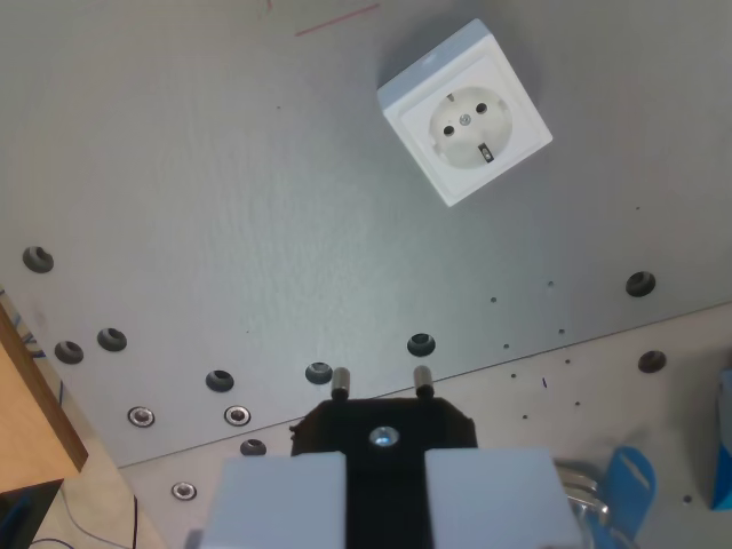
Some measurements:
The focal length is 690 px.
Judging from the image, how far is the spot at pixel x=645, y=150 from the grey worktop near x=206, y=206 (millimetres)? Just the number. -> 247
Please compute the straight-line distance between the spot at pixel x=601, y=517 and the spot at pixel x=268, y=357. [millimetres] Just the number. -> 259
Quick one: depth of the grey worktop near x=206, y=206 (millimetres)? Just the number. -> 395
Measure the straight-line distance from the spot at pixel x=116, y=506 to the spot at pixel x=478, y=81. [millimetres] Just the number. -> 1664
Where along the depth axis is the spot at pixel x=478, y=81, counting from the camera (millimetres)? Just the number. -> 320
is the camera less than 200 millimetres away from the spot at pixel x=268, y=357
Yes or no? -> no
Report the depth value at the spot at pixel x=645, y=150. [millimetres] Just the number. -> 388
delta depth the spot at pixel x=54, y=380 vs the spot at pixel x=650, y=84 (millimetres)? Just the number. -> 104
